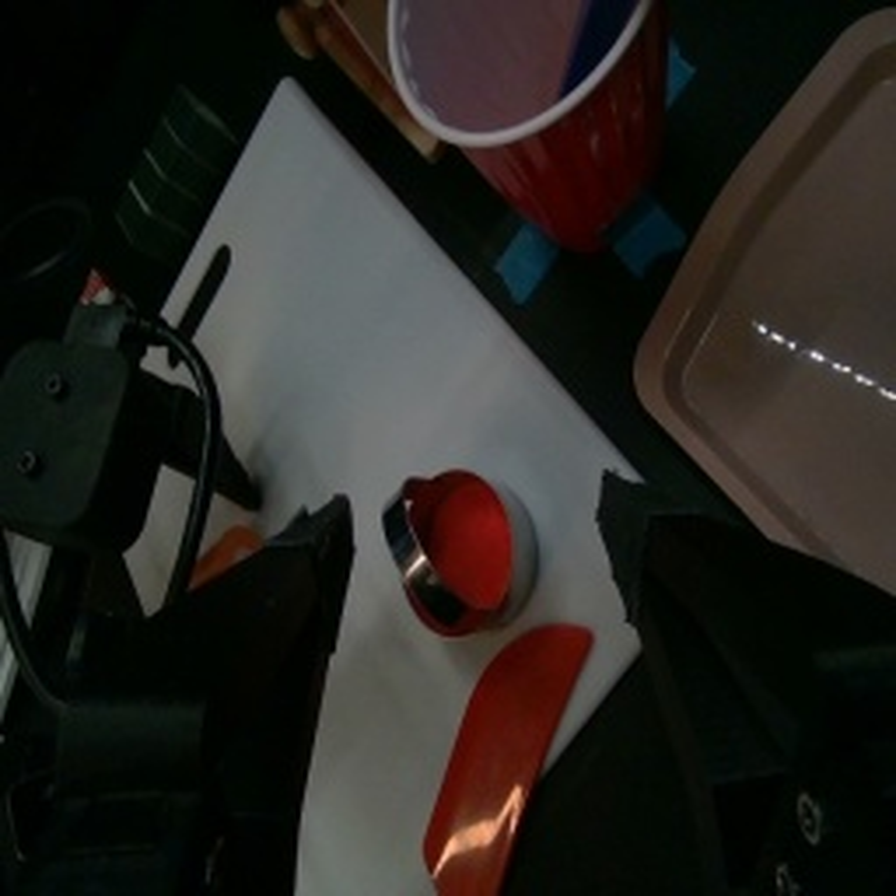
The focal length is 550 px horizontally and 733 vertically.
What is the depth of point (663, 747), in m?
0.239
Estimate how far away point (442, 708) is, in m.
0.293
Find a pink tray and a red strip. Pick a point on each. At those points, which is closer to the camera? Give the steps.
Pink tray: at (789, 316), depth ≈ 23.7 cm
Red strip: at (509, 754), depth ≈ 26.7 cm
Compare the depths: 23.7 < 26.7
Answer: pink tray
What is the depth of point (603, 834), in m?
0.245
